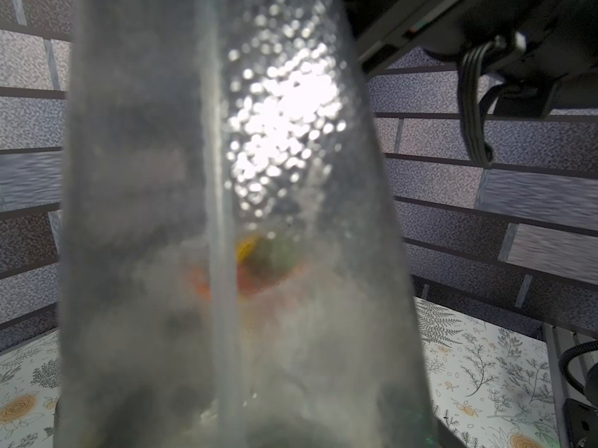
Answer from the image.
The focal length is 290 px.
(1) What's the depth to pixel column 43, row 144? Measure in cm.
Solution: 44.7
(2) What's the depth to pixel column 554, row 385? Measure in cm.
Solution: 48.6
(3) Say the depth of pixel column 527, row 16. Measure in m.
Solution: 0.117
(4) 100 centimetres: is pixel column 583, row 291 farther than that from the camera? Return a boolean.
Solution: False
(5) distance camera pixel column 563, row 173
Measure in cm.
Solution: 57.3
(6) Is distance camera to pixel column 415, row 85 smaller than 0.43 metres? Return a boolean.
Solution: False
